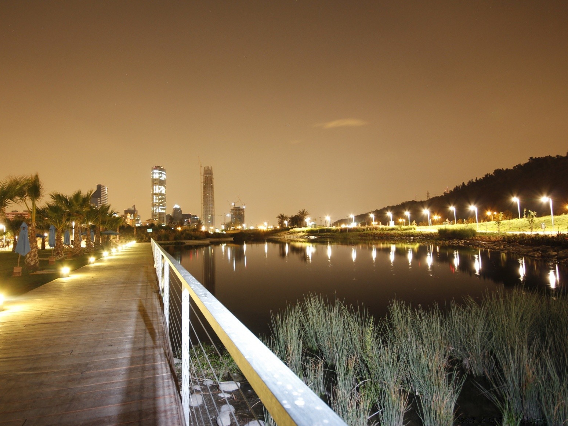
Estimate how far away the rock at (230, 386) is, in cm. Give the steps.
Edges: (218, 386), (240, 386)
Physical span ≈ 31.4 cm
Span in pixels = 240 - 218 = 22 px
Focal length ≈ 330 px
Depth = focal length · physical span / span in pixels = 330 · 31.4 / 22 = 471.0 cm
